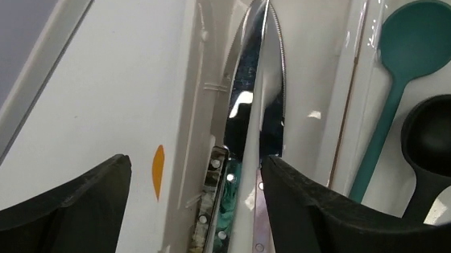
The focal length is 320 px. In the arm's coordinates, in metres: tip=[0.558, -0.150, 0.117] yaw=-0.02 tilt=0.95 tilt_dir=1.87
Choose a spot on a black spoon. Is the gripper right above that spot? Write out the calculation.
Black spoon: at (432, 126)
Going straight down, the gripper lands at: (247, 144)
Gap right in the picture ≈ 0.110 m
Gap up in the picture ≈ 0.013 m
Picture right, in the arm's axes = (cos(yaw), sin(yaw)) = (cos(-0.02), sin(-0.02)) = (1.000, -0.020)
Picture up, in the arm's axes = (-sin(yaw), cos(yaw)) = (0.020, 1.000)
Move = gap right · picture right + gap up · picture up = 0.110 · (1.000, -0.020) + 0.013 · (0.020, 1.000) = (0.110, 0.011) m
Target = tip + move = (0.558, -0.150) + (0.110, 0.011) = (0.668, -0.139) m
Distance to move = √(0.110² + 0.011²) = 0.111 m
Lined up (within 0.02 m)? 0.111 ≥ 0.02, so no
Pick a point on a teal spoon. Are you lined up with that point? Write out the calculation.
Teal spoon: at (422, 34)
Going straight down, the gripper lands at: (247, 144)
Gap right in the picture ≈ 0.107 m
Gap up in the picture ≈ 0.067 m
Picture right, in the arm's axes = (cos(yaw), sin(yaw)) = (cos(-0.02), sin(-0.02)) = (1.000, -0.020)
Picture up, in the arm's axes = (-sin(yaw), cos(yaw)) = (0.020, 1.000)
Move = gap right · picture right + gap up · picture up = 0.107 · (1.000, -0.020) + 0.067 · (0.020, 1.000) = (0.108, 0.065) m
Target = tip + move = (0.558, -0.150) + (0.108, 0.065) = (0.666, -0.085) m
Distance to move = √(0.108² + 0.065²) = 0.126 m
Lined up (within 0.02 m)? 0.126 ≥ 0.02, so no
